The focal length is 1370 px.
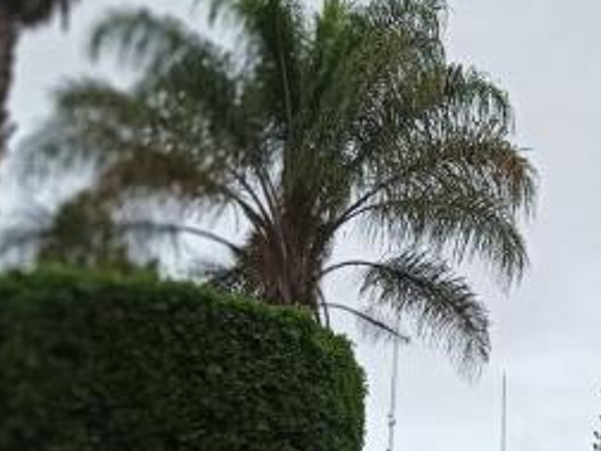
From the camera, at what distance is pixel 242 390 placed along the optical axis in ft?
35.9

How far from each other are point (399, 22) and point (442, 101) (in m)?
0.97

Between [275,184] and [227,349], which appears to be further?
[275,184]

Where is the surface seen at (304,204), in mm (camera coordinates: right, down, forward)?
(45, -218, 14154)

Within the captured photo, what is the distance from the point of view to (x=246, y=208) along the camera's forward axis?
13.6 metres

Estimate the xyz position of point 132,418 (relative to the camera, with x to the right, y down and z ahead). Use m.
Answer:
(-1.21, 1.41, 10.18)

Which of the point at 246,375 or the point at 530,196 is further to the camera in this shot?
the point at 530,196

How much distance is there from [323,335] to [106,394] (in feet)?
8.75

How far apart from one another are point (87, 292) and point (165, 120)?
1451 mm

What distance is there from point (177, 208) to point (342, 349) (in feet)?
8.97

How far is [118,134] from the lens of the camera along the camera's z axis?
32.4 ft

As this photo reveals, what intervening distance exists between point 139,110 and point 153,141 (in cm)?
25

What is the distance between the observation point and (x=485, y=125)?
15.2 meters

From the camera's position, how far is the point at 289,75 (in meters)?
14.0

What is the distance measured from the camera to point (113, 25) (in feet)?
34.5

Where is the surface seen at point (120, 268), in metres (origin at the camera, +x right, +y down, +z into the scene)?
(-1.26, 0.31, 10.00)

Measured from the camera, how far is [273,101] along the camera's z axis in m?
13.8

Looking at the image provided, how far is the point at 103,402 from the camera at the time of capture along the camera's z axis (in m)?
10.1

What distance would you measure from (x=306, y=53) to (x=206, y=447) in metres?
5.11

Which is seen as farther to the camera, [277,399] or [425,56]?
[425,56]

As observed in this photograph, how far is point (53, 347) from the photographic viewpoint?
9.85m
